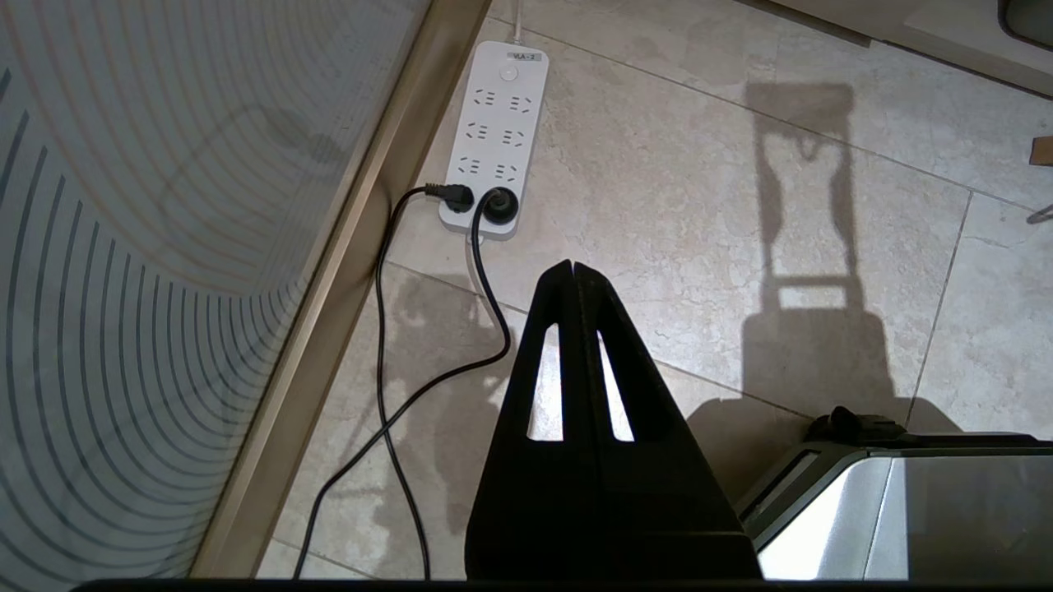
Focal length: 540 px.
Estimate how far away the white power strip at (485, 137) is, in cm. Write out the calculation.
Real size ≈ 8.7 cm
Edges: (457, 131), (531, 148)
Apparent size = √((531 - 457)² + (148 - 131)²) = 76 px
Depth = focal length · real size / apparent size = 540 · 8.7 / 76 = 61.8 cm
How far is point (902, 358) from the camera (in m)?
0.613
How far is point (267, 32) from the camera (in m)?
0.325
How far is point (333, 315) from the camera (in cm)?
53.8
